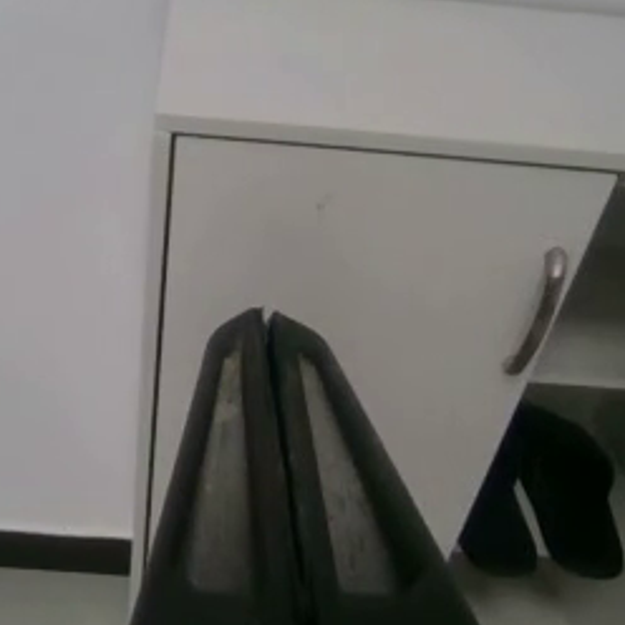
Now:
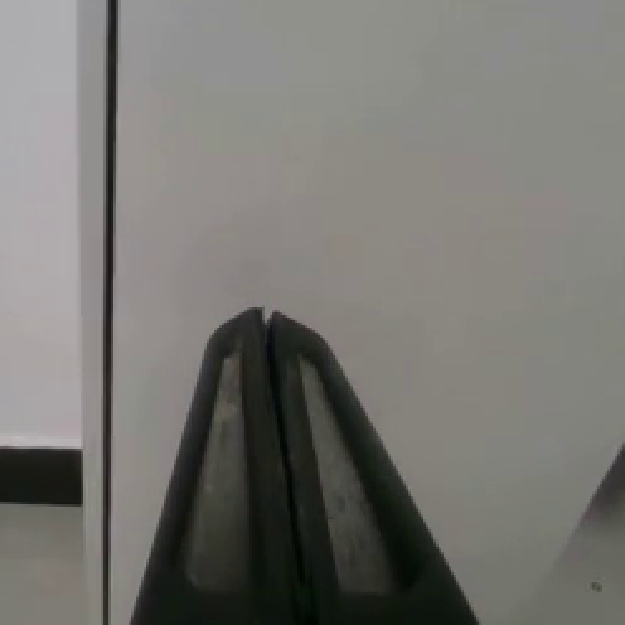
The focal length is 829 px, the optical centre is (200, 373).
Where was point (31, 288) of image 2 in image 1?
[100, 432]
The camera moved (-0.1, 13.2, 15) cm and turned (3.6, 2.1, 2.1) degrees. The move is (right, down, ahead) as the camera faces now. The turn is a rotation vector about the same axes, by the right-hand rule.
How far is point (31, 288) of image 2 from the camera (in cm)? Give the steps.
In image 1: (100, 432)
Lens distortion: small
Without the rotation = (100, 432) rotated by (-3.6, -2.1, -2.1) degrees = (71, 489)
Disparity in y = 489 - 288 = 201 px
Pixels from centre = 489 - 373 = 116 px
Depth = (focal length × move down - pixels from centre × move ahead) / disparity = (829 × 13.2 - 116 × 15) / 201 = (10942.8 - 1740) / 201 = 9202.8 / 201 = 45.8 cm
